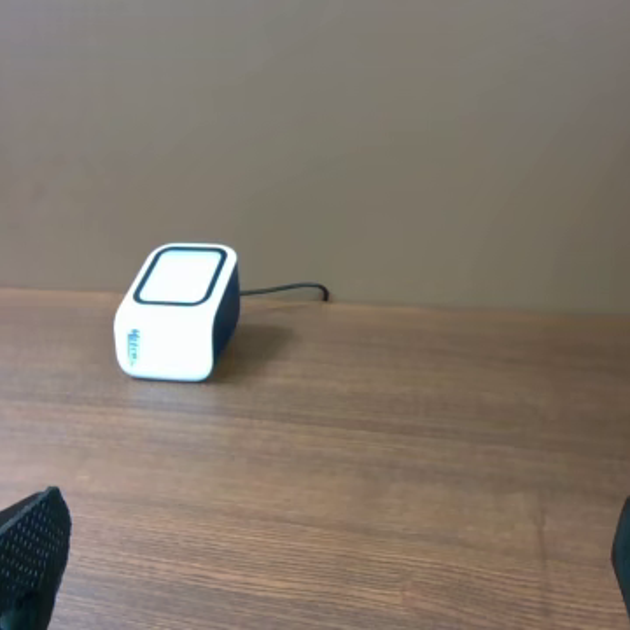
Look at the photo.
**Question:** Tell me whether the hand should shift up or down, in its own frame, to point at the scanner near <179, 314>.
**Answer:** Down

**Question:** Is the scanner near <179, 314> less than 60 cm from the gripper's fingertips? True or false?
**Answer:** True

